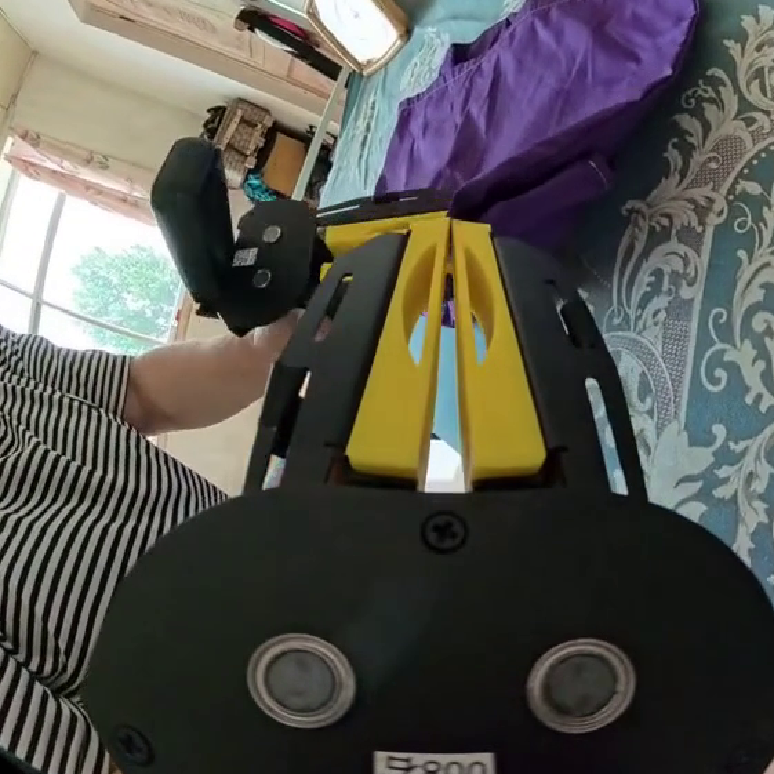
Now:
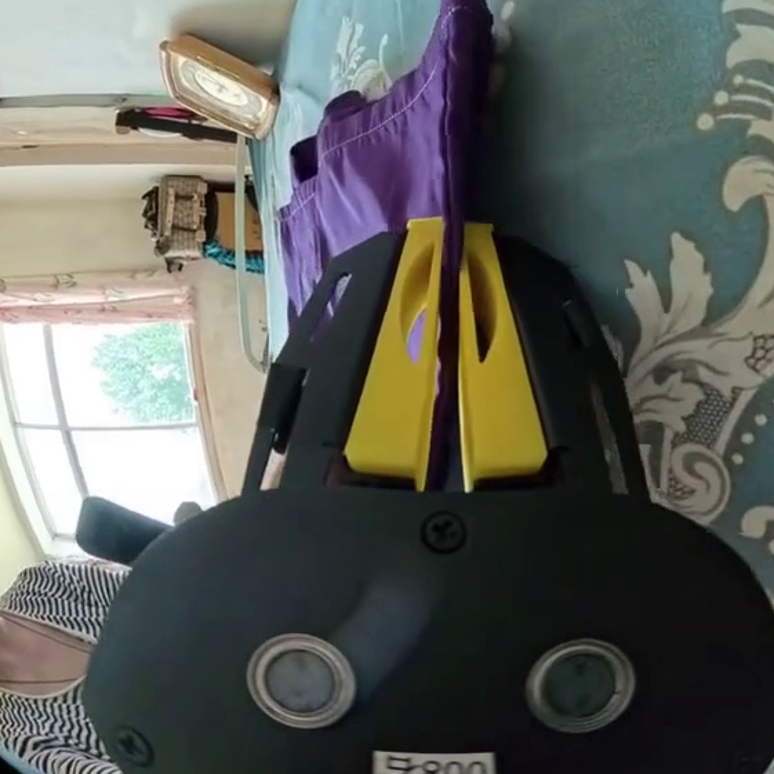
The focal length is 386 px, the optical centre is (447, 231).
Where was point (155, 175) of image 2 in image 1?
[228, 95]
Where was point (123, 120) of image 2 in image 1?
[243, 17]
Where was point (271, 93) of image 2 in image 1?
[404, 30]
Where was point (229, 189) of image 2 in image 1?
[292, 131]
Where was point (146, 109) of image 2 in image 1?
[269, 16]
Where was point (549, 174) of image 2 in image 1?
[702, 2]
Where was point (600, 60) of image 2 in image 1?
out of view
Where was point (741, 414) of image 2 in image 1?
out of view
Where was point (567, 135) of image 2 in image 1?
out of view
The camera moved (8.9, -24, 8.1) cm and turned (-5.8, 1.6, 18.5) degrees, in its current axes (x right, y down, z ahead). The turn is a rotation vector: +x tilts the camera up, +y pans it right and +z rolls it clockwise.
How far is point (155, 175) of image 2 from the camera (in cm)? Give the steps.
Match in image 1: (228, 95)
Lens distortion: too large to triangulate
Depth by eye ≈ 191.7 cm
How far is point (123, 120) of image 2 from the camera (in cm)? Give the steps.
Match in image 1: (243, 17)
Lens distortion: too large to triangulate
Depth by eye ≈ 98.8 cm
